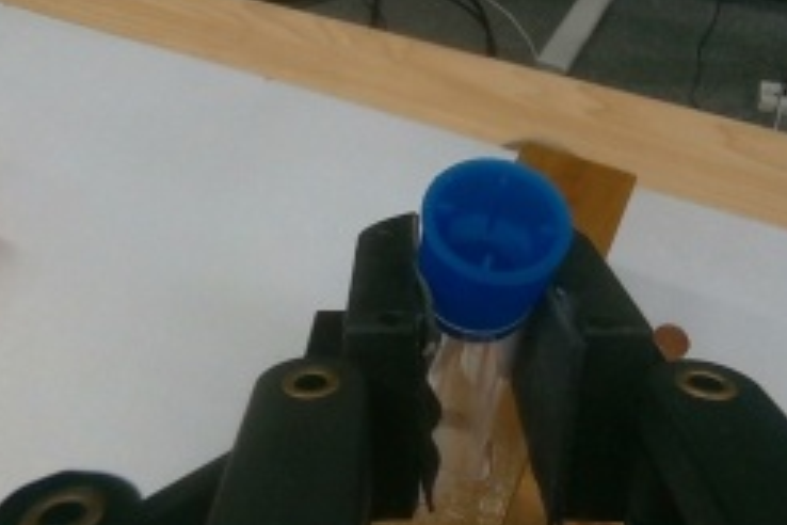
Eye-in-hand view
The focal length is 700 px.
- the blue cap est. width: 1.8 centimetres
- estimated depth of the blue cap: 9.7 centimetres
